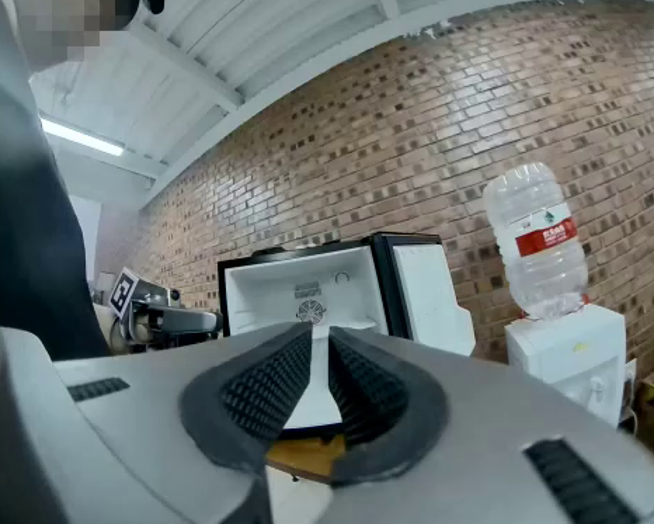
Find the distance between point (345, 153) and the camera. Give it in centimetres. 101.0 cm
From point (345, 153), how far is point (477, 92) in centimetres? 76.0 cm
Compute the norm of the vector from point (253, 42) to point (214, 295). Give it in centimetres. 197.8 cm
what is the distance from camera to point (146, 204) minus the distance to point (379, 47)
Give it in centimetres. 149.4 cm
